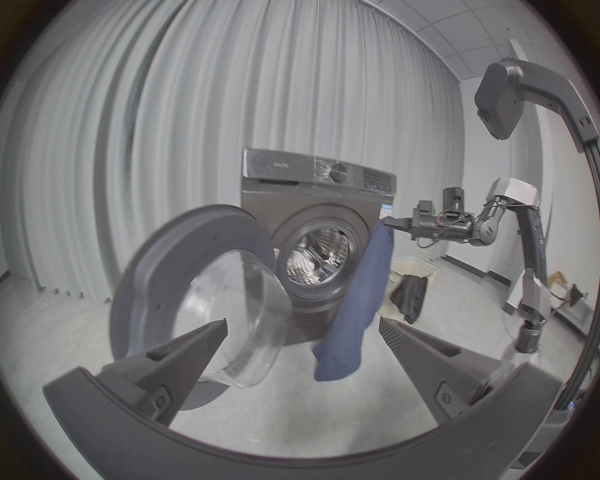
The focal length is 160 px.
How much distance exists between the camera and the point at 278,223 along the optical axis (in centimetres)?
50.5

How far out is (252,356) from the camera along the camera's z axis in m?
0.352

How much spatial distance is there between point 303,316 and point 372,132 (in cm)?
133.6

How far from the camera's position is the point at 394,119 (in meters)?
1.025

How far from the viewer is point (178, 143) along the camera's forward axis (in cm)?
68.7

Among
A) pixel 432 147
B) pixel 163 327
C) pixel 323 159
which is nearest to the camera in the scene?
pixel 163 327

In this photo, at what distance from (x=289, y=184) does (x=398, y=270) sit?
40.52 inches

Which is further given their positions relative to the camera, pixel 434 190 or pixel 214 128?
pixel 434 190

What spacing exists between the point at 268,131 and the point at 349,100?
2.188 feet

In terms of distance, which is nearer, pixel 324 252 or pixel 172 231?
pixel 172 231

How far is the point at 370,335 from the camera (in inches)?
31.53

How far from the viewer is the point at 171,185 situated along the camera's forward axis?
2.468 ft

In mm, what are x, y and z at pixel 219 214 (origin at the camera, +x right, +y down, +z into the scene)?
(-130, -40, 245)

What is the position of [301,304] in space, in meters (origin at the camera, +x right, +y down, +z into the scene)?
(0.004, 0.268, 0.637)

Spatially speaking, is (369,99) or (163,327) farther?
(369,99)

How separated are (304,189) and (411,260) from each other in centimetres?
105.6

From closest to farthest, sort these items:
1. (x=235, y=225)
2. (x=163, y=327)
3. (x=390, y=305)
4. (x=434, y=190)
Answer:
(x=163, y=327), (x=235, y=225), (x=390, y=305), (x=434, y=190)

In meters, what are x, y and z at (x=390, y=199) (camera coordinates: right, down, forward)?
(0.371, -0.163, 0.601)

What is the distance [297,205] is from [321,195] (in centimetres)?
8.4

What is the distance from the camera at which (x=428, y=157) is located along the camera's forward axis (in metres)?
1.242

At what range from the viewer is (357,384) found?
52.5 cm

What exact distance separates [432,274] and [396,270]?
0.859 feet

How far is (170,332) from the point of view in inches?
6.61
